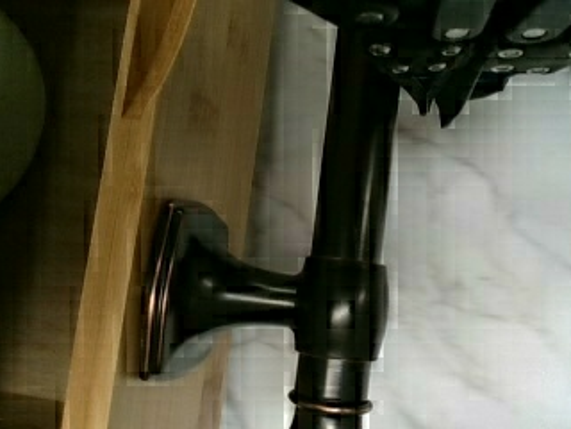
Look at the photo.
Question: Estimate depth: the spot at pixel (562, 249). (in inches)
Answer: about 9.1 in

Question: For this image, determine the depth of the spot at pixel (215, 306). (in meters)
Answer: about 0.147 m

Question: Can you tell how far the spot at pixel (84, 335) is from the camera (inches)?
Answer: about 5.2 in

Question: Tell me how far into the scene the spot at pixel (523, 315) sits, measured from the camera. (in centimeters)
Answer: about 23.1 cm

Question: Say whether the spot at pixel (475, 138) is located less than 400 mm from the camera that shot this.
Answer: yes

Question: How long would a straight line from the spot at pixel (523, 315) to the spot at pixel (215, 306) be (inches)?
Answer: about 5.8 in

